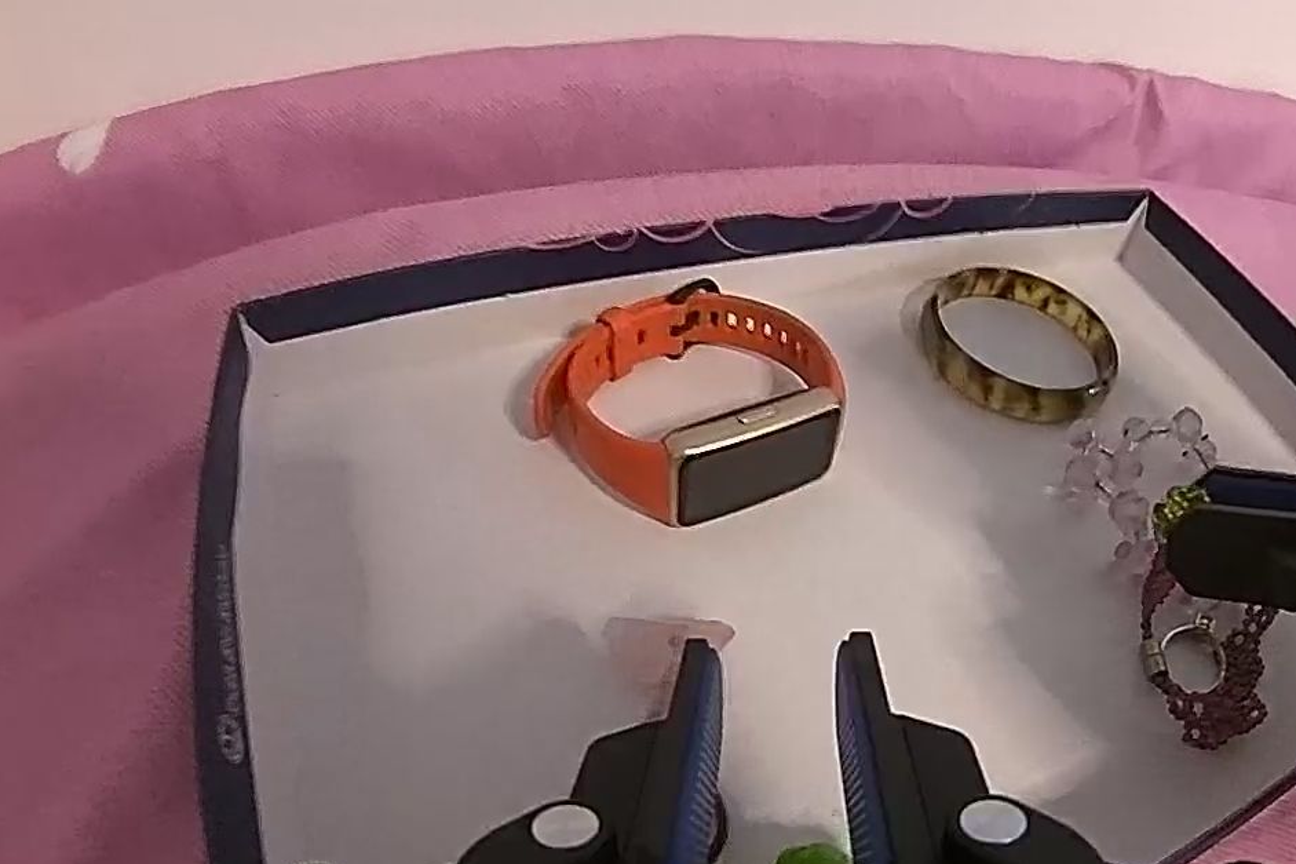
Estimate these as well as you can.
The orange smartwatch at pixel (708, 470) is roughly 6.6 cm across.
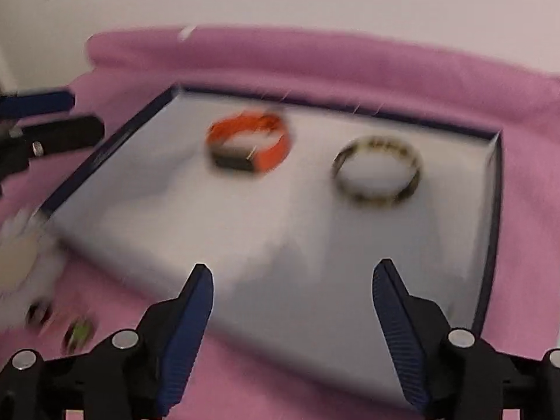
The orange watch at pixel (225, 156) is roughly 6.4 cm across.
